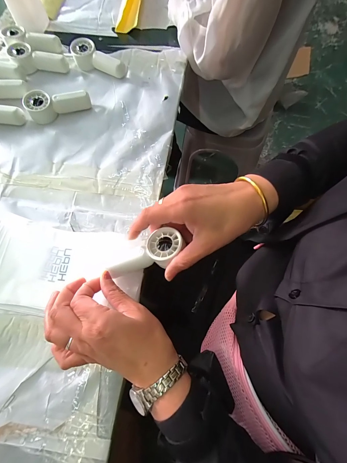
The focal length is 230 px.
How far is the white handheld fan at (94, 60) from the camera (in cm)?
46.3
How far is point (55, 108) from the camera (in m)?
0.411
